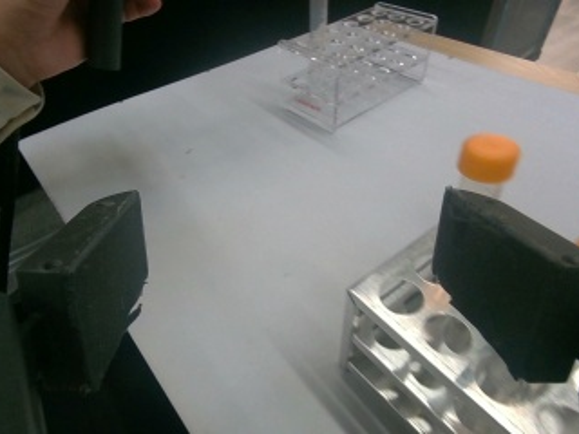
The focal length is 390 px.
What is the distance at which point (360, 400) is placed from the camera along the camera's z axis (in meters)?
0.215

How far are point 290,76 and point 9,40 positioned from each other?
258 millimetres

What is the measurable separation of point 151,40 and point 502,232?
3.499 feet

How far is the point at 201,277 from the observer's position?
0.903 ft

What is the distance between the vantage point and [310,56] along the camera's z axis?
374 millimetres

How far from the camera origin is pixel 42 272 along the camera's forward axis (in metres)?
0.063

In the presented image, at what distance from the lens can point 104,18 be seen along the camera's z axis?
0.273m

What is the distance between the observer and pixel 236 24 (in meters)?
1.082

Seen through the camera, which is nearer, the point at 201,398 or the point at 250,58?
the point at 201,398

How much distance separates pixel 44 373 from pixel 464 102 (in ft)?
1.516

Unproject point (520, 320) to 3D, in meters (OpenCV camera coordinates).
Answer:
(0.044, 0.020, 0.079)

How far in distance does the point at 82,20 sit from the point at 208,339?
0.244 m

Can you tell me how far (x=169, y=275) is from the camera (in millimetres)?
277

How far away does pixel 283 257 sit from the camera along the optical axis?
0.943 ft

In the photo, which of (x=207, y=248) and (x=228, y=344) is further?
(x=207, y=248)

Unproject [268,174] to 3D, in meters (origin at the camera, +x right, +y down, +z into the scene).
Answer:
(-0.019, -0.038, 0.357)

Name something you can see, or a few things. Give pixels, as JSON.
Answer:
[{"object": "metal rack", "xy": [411, 360]}, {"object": "clear rack", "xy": [359, 62]}]

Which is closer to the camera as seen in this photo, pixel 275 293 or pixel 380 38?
pixel 275 293
